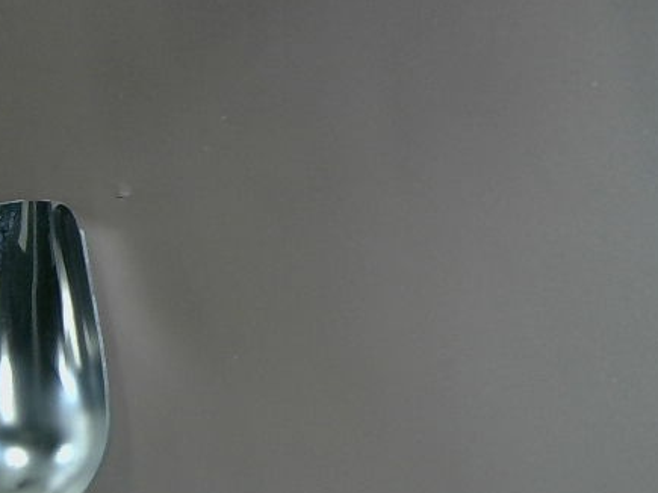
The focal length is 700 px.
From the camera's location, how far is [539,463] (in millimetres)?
330

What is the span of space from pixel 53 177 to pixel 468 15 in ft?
0.677

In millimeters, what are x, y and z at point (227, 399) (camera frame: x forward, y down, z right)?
(337, 74, -49)

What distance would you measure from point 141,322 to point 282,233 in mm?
81

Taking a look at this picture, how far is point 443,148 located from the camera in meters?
0.318

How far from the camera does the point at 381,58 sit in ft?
1.035

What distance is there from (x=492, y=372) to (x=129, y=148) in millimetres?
199

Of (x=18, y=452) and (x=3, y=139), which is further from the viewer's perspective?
(x=3, y=139)

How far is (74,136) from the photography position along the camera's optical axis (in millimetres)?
328

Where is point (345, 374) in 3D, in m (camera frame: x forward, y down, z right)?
(0.332, 0.060, 0.008)

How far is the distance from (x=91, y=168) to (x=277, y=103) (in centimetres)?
9.4

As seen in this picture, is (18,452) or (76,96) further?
(76,96)

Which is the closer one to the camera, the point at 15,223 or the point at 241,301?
the point at 15,223

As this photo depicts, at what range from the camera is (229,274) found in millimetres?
330

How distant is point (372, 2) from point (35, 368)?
221mm

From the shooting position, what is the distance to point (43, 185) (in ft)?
1.087

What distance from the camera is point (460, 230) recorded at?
32.1 centimetres

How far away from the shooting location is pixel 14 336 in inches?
11.93

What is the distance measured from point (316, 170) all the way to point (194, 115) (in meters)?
0.062

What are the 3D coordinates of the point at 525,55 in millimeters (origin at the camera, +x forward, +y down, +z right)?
(312, -85, 88)

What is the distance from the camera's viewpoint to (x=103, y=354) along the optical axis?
1.086 feet
